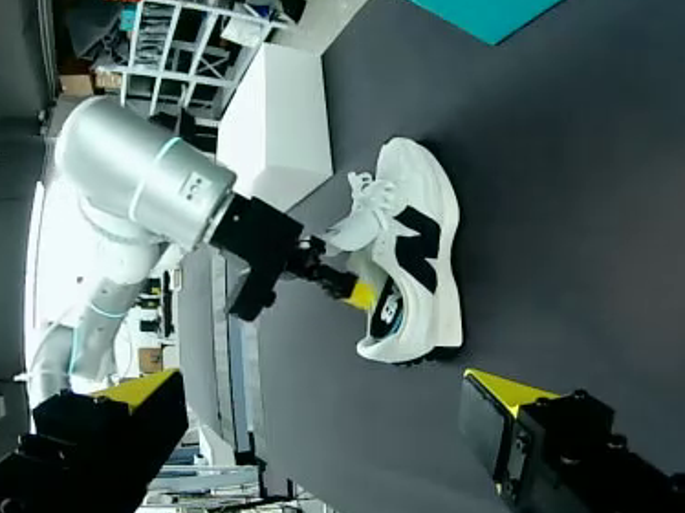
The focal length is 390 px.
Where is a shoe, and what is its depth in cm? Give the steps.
Pixel: (400, 226)
Edge pixels: (350, 265), (455, 234)
Span in pixels = sqrt((455 - 350)**2 + (265 - 234)**2) = 109 px
Real span ~ 13.4 cm
Distance = focal length * real span / span in pixels = 390 * 13.4 / 109 = 47.9 cm
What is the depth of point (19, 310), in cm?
359.1
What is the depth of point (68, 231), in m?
4.04
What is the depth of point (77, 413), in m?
0.07
